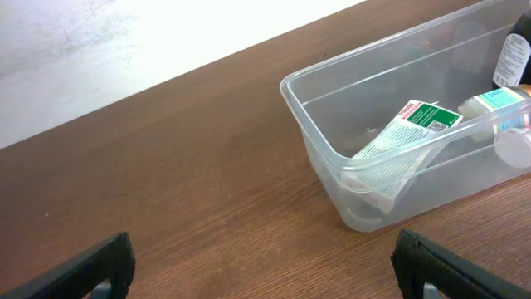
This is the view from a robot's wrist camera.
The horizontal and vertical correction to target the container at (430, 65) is seventeen centimetres to the right and three centimetres up.
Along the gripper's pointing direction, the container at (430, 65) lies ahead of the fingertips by twenty-two centimetres.
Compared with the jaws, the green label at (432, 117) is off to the right.
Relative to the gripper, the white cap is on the right.
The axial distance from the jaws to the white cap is ten centimetres.
